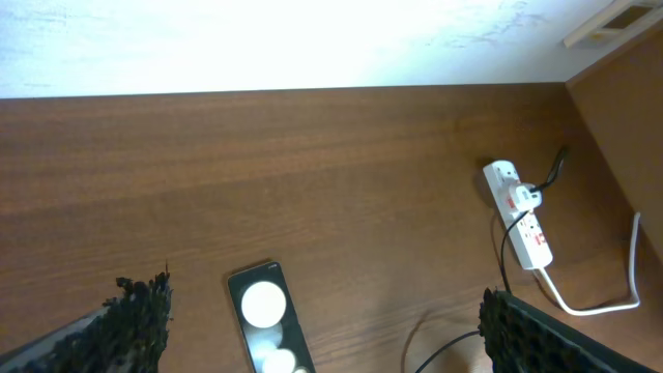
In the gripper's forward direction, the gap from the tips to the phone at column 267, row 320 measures 23.7 cm.
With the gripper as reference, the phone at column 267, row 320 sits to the left.
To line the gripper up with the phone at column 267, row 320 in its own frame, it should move 8.2 cm left and 26.7 cm down.
